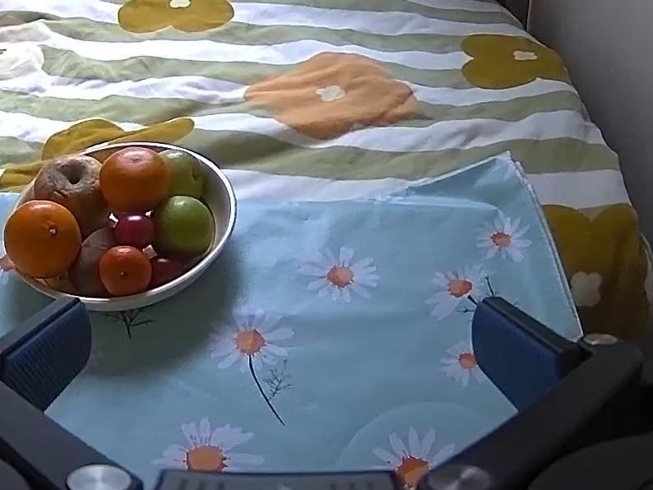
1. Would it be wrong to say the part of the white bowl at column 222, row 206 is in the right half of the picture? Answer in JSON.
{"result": "yes"}
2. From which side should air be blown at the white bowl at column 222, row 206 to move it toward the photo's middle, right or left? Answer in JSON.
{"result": "left"}
